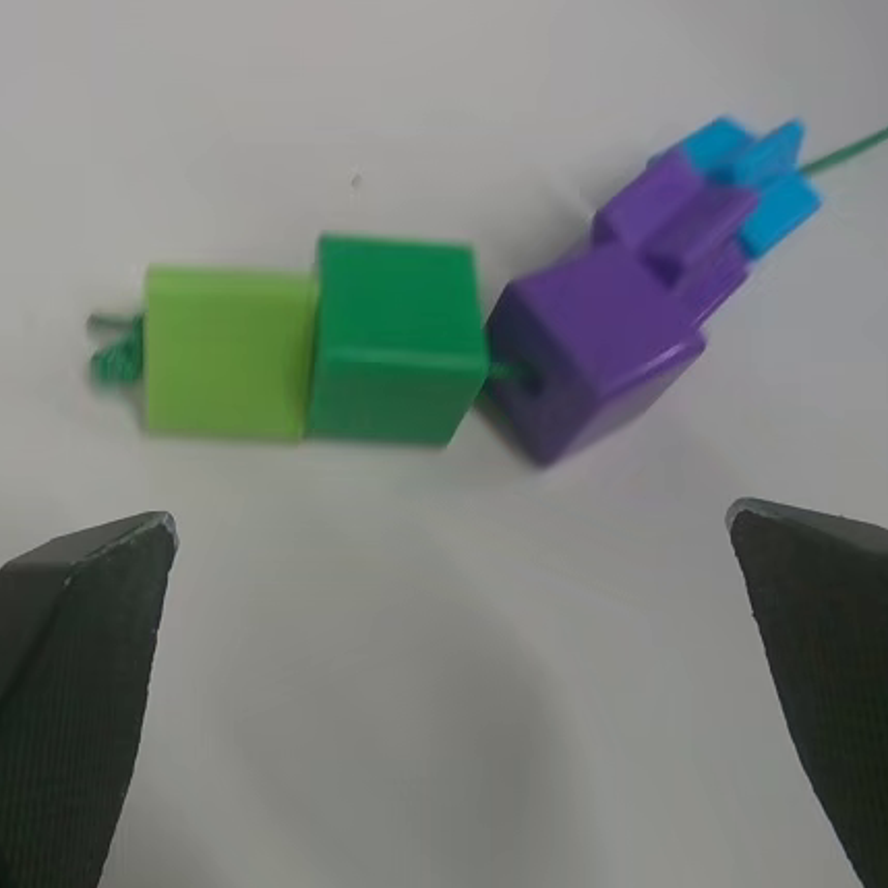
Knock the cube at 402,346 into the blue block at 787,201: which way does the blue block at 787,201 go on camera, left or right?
right
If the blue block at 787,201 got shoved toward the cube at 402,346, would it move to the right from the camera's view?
no
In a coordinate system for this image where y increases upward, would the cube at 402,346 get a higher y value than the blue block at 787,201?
no
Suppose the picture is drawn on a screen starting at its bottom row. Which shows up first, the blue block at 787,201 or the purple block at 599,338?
the purple block
